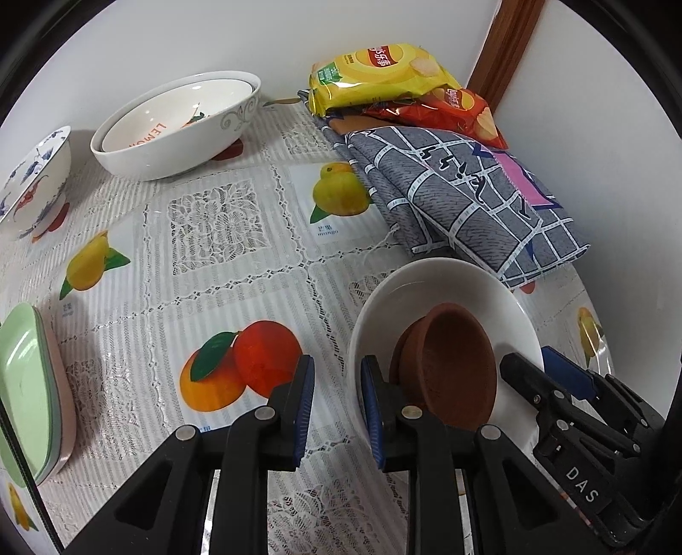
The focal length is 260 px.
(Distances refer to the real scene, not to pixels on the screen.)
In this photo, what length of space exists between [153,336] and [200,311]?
4.1 centimetres

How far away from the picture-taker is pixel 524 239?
0.203 m

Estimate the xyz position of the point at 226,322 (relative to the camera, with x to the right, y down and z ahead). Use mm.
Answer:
(-73, 16, 162)

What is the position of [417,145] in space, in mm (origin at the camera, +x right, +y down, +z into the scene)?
(78, -148, 217)

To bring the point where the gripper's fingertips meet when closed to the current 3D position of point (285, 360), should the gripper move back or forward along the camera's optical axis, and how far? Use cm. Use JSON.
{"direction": "forward", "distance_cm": 2.8}

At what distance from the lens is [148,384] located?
135 mm

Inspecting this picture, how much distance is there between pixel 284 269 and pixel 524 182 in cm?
30.0

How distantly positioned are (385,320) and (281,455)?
0.084 metres

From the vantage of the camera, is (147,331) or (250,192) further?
(250,192)

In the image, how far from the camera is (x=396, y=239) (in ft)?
0.685

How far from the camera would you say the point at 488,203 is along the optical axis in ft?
0.723

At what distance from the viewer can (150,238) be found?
17.7 cm

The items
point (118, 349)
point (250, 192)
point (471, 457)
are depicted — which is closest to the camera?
point (471, 457)

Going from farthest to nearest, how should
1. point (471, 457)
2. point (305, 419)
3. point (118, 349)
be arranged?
point (118, 349) > point (305, 419) > point (471, 457)

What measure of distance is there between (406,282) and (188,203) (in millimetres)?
194

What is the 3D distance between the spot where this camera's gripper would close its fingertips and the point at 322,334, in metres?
0.041

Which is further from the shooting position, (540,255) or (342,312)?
(540,255)

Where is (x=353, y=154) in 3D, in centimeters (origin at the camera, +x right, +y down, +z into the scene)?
(1.6, -13.4, 22.1)

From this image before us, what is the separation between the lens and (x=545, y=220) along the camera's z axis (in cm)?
22.8

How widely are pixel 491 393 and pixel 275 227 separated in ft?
0.616

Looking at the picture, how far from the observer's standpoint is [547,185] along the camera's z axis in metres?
0.341

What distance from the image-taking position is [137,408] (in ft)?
0.414

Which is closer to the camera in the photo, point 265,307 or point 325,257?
point 265,307

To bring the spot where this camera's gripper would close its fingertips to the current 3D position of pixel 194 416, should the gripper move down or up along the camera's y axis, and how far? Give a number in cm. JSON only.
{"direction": "down", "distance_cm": 3.9}

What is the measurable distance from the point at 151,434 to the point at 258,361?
93 mm

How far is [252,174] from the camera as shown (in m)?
0.219

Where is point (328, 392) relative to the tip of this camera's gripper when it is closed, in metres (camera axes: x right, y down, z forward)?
(-0.005, 0.024, 0.024)
